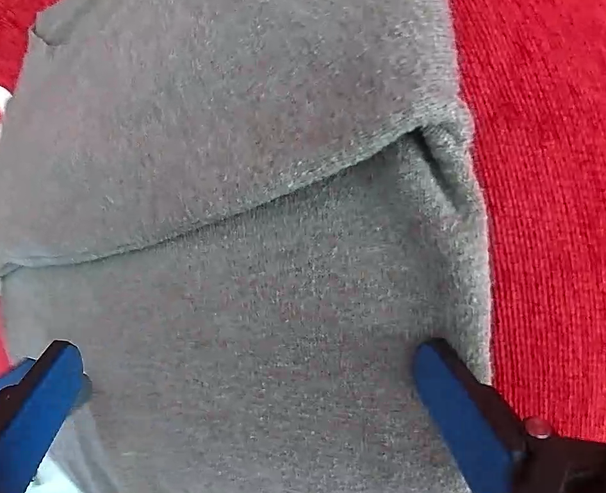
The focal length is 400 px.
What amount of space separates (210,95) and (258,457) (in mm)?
147

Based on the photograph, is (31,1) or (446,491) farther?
(31,1)

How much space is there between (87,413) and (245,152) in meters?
0.202

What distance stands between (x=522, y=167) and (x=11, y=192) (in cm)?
35.5

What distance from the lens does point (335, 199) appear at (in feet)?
0.408

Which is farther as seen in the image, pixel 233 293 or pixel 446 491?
pixel 233 293

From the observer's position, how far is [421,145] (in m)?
0.109

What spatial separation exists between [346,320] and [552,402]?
7.6 centimetres

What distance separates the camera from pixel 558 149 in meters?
0.103

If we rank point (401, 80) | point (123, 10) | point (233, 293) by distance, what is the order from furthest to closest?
point (123, 10)
point (233, 293)
point (401, 80)

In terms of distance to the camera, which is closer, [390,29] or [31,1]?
[390,29]

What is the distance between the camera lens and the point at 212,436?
0.157 meters

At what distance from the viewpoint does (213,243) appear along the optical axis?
0.489 feet

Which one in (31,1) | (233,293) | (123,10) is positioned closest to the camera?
(233,293)

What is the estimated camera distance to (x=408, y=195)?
0.360ft

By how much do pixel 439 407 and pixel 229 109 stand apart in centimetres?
12.3

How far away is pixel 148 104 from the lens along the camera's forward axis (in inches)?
6.54

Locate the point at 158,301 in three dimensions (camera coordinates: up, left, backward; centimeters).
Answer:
(-2.5, 6.4, -16.8)

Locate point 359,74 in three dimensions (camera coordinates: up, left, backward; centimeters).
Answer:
(5.1, -1.8, -11.1)

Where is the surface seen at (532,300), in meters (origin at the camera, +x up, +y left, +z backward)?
(-0.017, -0.071, -0.107)

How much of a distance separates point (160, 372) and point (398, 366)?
0.112m

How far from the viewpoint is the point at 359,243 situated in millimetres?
120

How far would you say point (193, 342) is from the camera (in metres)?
0.158
